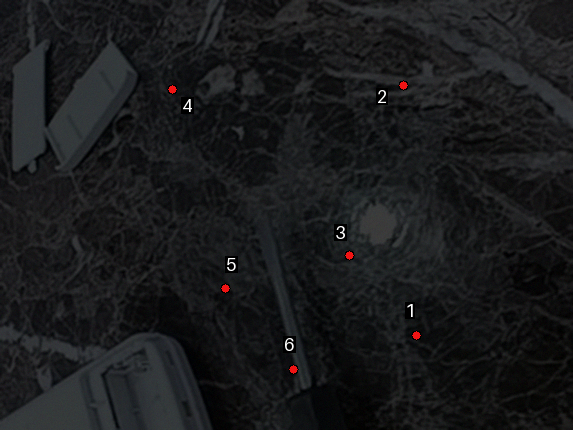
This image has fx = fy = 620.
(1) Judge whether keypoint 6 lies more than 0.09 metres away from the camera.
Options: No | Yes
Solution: Yes
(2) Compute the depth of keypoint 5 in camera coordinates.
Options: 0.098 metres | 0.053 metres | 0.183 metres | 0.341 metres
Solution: 0.183 metres
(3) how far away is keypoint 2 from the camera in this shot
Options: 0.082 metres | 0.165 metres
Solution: 0.165 metres
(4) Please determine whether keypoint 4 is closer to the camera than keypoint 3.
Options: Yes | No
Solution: No
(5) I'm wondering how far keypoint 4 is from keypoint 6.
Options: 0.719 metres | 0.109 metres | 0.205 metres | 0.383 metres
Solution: 0.109 metres
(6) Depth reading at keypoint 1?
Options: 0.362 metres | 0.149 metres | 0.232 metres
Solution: 0.149 metres
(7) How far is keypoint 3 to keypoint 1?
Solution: 0.029 metres
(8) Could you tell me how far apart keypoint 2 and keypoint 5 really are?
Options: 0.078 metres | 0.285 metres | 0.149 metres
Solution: 0.078 metres
